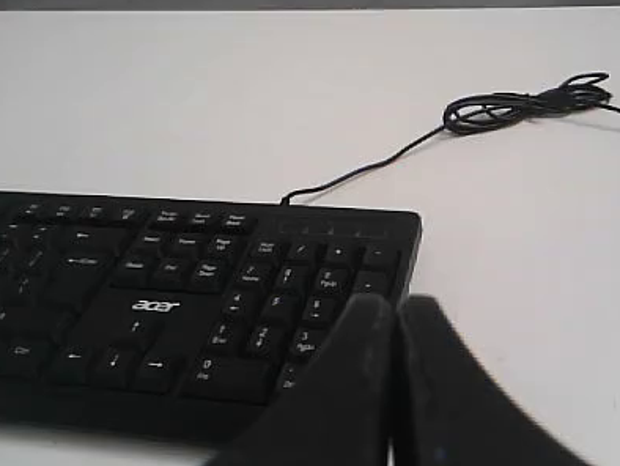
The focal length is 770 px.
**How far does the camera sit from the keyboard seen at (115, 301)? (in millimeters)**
386 millimeters

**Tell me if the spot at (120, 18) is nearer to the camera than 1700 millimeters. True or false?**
true

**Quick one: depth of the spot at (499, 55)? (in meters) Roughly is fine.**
0.58 meters

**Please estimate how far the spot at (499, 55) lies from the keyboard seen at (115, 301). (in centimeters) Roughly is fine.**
35 centimeters

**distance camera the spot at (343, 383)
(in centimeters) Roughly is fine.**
9 centimeters

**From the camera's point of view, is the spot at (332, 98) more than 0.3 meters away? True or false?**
true

